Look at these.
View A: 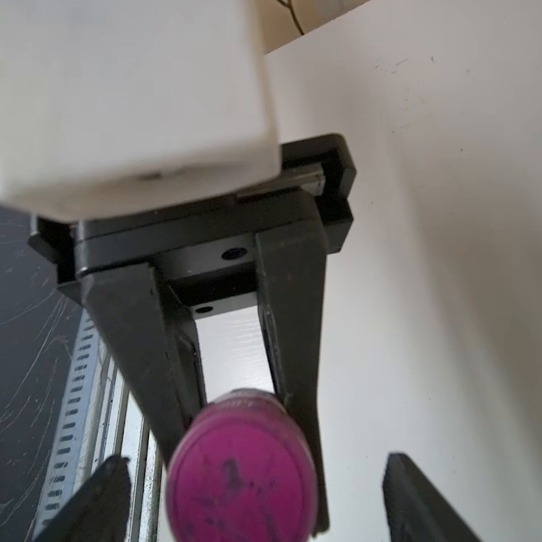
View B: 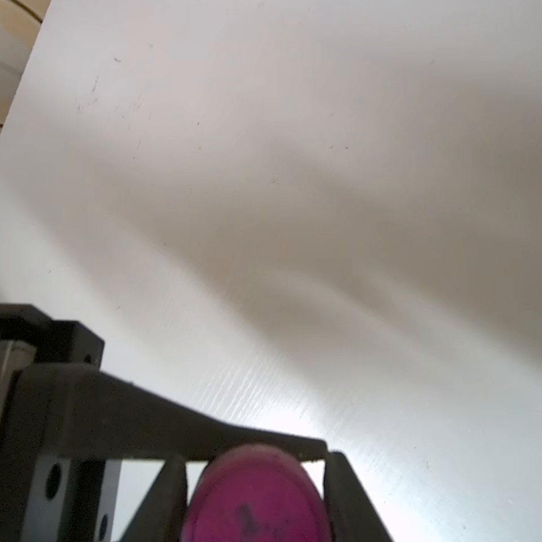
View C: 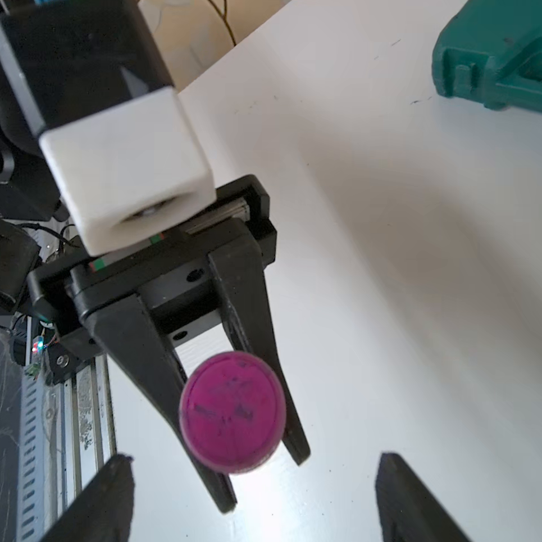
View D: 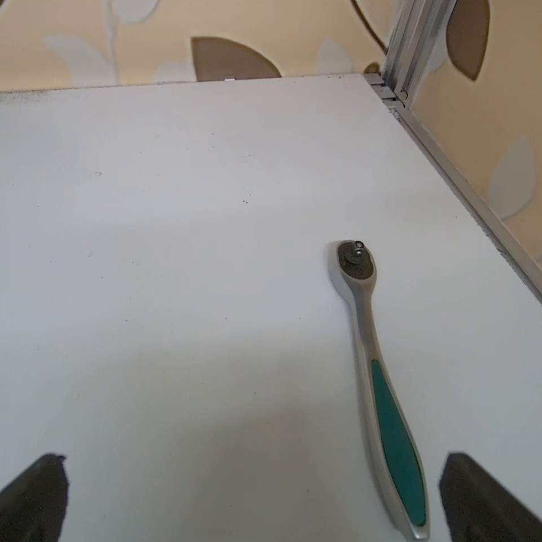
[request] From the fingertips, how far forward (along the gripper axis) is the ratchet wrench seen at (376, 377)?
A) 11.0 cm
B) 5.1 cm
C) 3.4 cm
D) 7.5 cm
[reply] A)
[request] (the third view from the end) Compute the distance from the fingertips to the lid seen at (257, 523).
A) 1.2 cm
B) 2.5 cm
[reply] B)
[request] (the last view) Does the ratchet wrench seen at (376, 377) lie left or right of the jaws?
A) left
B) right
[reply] B)
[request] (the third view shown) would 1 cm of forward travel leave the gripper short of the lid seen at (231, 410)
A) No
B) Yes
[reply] B)
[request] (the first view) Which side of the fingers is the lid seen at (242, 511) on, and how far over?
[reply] 0.2 cm to the left.
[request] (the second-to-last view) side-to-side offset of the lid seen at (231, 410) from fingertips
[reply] 0.6 cm to the left.
